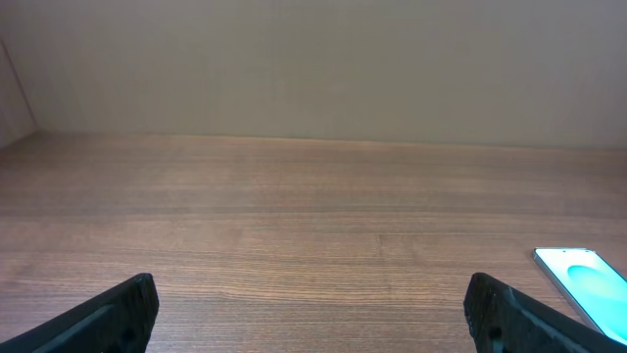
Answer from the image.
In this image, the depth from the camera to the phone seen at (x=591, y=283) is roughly 12 inches.
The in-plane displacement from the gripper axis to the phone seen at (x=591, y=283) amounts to 11 inches right and 6 inches down.
